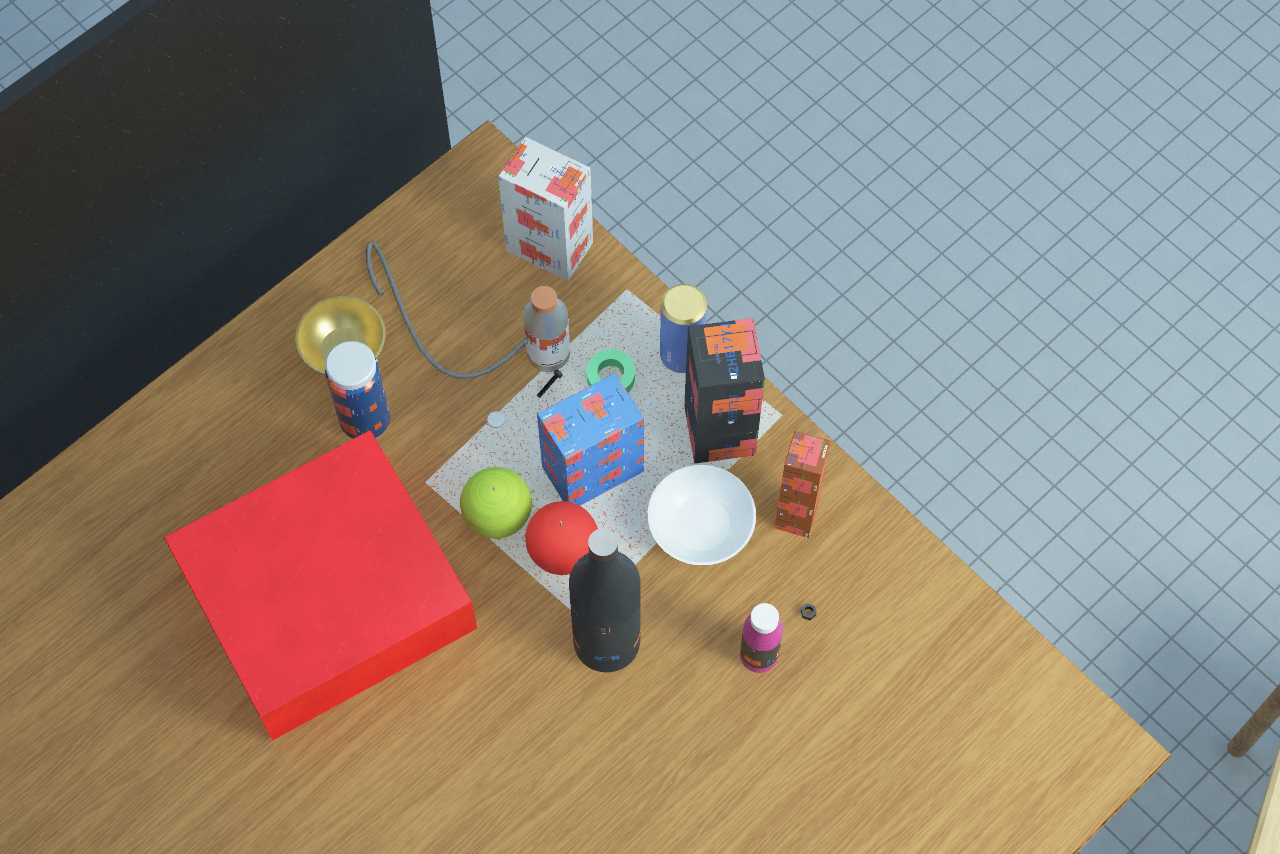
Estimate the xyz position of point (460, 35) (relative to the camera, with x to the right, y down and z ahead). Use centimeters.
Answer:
(-30.4, -66.2, 368.4)

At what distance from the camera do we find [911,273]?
11.460 feet

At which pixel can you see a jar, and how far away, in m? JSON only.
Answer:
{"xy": [357, 389], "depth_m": 2.453}

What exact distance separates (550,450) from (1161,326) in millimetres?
1374

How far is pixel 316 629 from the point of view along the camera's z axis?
2.382 m

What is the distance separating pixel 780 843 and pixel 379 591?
0.519m

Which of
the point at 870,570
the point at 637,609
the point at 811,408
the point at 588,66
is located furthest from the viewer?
the point at 588,66

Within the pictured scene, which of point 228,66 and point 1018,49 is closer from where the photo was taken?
point 228,66

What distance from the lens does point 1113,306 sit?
136.55 inches

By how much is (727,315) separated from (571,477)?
3.468 feet

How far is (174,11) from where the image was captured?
2318mm

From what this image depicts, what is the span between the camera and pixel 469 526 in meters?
2.490

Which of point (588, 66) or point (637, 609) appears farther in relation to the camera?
point (588, 66)

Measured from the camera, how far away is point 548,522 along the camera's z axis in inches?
96.41

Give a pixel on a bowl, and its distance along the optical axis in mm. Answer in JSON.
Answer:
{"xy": [701, 515], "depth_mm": 2530}

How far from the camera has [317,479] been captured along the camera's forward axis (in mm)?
2457

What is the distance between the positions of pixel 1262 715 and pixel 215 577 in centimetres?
146.8

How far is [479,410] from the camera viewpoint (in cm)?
259.2

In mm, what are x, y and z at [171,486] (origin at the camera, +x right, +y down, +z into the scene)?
(-549, 70, 2550)
